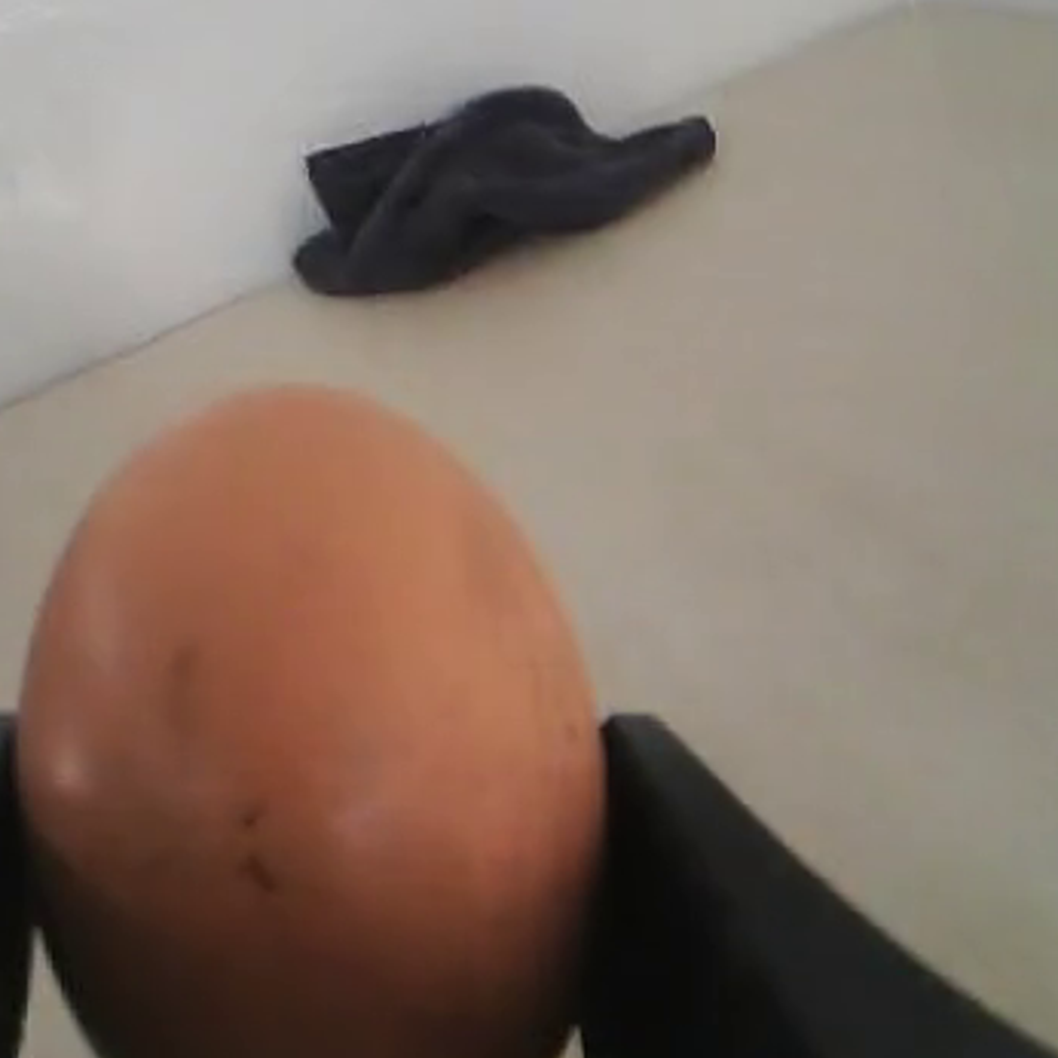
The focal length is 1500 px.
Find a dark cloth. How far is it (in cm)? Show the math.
Pixel: (426, 203)
Opposite edges: (472, 103), (519, 242)
Size in pixels = sqrt((519 - 472)^2 + (242 - 103)^2) = 147 px
Physical size ≈ 7.7 cm
Depth = focal length * physical size / size in pixels = 1500 * 7.7 / 147 = 78.6 cm
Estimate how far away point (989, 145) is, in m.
0.67
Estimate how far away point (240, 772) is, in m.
0.09
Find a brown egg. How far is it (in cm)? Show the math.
Pixel: (316, 784)
Opposite edges: (25, 801), (600, 801)
Size in pixels = 600 - 25 = 575 px
Physical size ≈ 3.9 cm
Depth = focal length * physical size / size in pixels = 1500 * 3.9 / 575 = 10.2 cm
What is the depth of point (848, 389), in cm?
52.5
